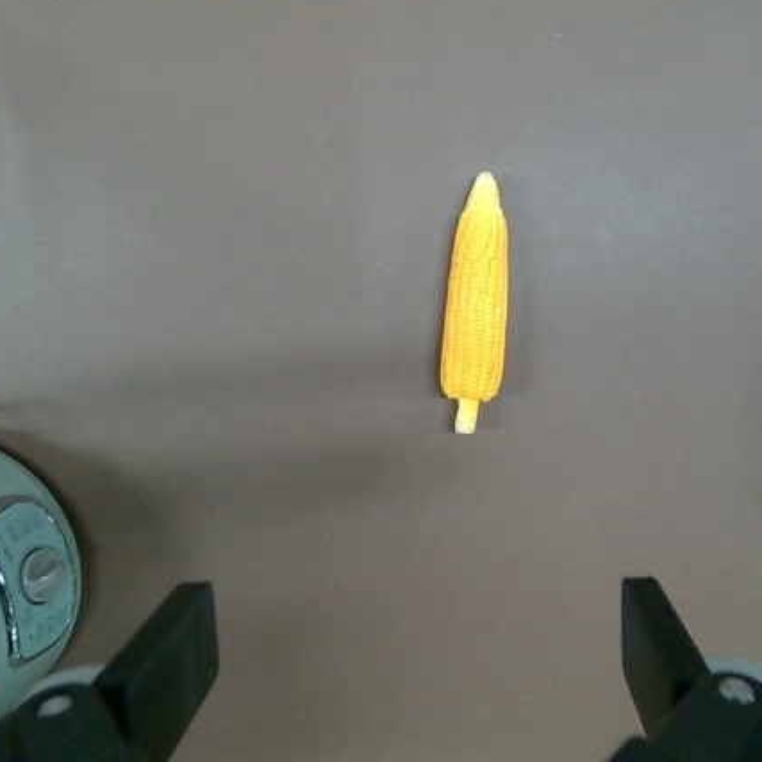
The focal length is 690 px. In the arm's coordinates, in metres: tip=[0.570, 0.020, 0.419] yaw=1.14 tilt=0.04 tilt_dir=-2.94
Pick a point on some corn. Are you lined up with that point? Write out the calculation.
Corn: at (468, 368)
Going straight down, the gripper lands at: (458, 369)
Gap right in the image ≈ 0.008 m
Gap up in the image ≈ 0.000 m
Image right, in the arm's axes = (cos(yaw), sin(yaw)) = (cos(1.14), sin(1.14)) = (0.418, 0.909)
Image up, in the arm's axes = (-sin(yaw), cos(yaw)) = (-0.909, 0.418)
Move = gap right · image right + gap up · image up = 0.008 · (0.418, 0.909) + 0.000 · (-0.909, 0.418) = (0.003, 0.007) m
Goal = tip + move = (0.570, 0.020) + (0.003, 0.007) = (0.573, 0.027) m
Distance to move = √(0.003² + 0.007²) = 0.008 m
Lined up (within 0.02 m)? 0.008 < 0.02, so yes
